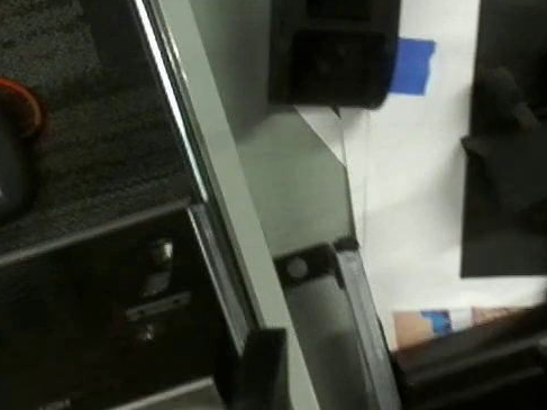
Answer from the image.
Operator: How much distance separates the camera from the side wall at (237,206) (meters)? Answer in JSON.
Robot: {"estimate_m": 0.302}
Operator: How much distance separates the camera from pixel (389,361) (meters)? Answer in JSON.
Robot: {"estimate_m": 0.344}
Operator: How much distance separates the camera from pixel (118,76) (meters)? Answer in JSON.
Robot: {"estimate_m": 1.033}
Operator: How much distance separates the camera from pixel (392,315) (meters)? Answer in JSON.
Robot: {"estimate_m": 0.372}
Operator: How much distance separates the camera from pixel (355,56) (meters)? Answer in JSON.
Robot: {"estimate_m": 0.312}
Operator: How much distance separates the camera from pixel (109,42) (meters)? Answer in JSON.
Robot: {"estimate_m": 1.025}
